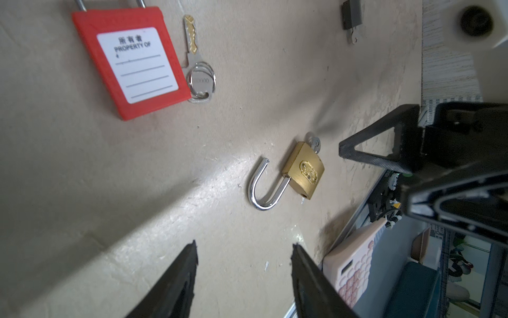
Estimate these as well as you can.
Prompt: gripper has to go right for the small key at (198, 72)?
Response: Nope.

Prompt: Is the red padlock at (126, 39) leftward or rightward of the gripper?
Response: Left.

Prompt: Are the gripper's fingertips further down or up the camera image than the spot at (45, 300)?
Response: Up.

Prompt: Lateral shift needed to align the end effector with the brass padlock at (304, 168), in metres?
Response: Right 0.066 m.

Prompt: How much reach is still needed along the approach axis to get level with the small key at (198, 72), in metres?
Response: 0.074 m.

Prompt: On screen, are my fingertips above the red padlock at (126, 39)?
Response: Nope.

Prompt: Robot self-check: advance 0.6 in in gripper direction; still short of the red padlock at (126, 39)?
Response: Yep.

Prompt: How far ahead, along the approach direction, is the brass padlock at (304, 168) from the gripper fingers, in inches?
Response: 3.9 in.

